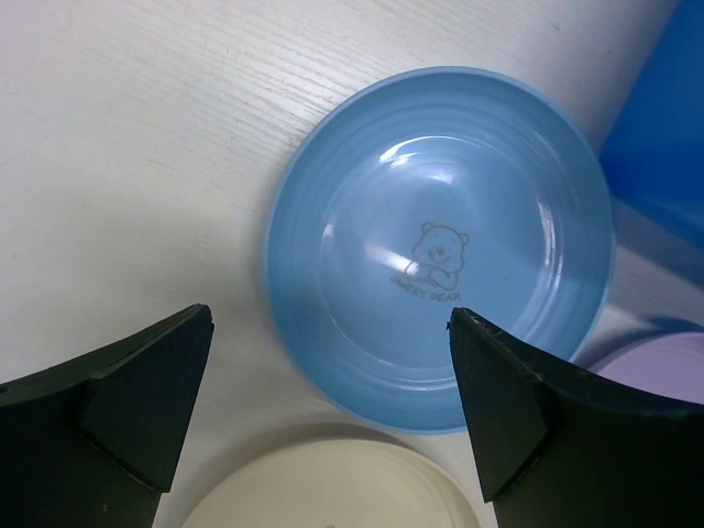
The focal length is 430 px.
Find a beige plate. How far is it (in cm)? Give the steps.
Location: (323, 483)
Endpoints: (220, 484), (457, 484)
Apparent size = 457 - 220 = 237 px
Actual size ≈ 14.2 cm
Depth = focal length × actual size / apparent size = 430 × 14.2 / 237 = 25.8 cm
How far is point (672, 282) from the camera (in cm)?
28.6
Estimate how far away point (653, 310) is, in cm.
28.7
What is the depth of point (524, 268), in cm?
26.6
